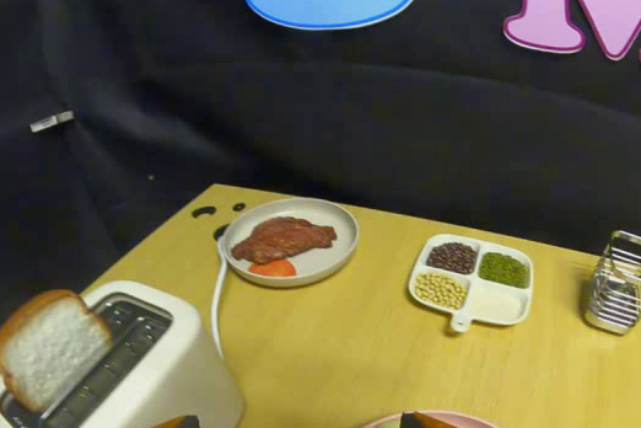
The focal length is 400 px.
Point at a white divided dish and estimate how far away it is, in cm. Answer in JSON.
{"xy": [497, 303], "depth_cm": 45.7}
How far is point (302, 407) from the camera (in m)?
0.381
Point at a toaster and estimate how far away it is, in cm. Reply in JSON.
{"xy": [160, 380], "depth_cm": 24.0}
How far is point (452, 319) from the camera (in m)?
0.433
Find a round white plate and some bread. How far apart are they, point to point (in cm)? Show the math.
Round white plate: at (318, 263), depth ≈ 56.8 cm
Bread: at (55, 337), depth ≈ 23.4 cm
Difference in the image plane ≈ 19.9 cm
Depth difference = 56.8 − 23.4 = 33.4 cm
Distance = √(difference in the image plane² + depth difference²) = √(19.9² + 33.4²) = 38.9 cm
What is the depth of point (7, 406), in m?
0.212
